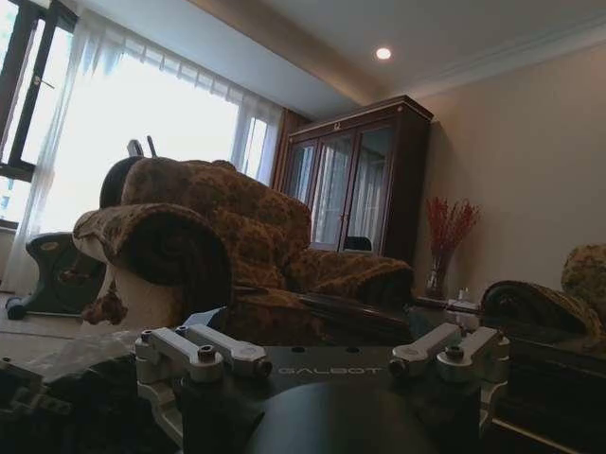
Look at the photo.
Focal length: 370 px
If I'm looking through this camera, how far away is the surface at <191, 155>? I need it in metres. 3.59 m
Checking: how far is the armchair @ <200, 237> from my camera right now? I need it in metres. 1.01 m
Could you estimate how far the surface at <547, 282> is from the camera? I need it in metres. 2.25 m
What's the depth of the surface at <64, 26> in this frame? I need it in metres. 2.94 m
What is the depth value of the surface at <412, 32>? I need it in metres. 2.85 m
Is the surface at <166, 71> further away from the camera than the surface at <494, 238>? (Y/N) Y
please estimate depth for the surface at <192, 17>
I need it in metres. 2.80 m
